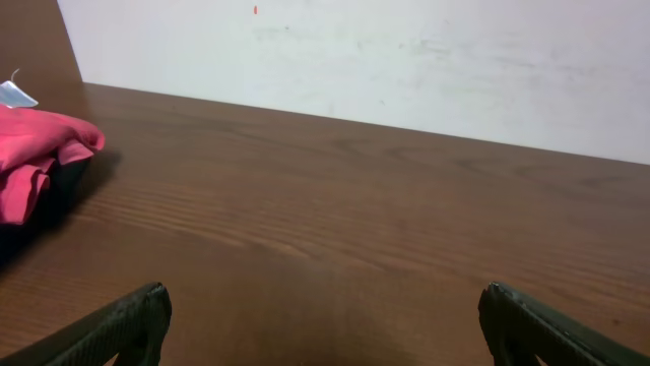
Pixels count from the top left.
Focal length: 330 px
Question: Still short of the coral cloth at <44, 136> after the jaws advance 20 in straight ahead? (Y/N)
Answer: N

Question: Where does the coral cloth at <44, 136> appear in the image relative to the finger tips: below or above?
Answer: The coral cloth at <44, 136> appears above the finger tips in the image.

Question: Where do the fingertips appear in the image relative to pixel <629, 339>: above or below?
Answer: The fingertips appear above pixel <629, 339> in the image.

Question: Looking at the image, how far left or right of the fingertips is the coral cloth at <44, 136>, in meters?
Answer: Roughly 0.27 m to the left.

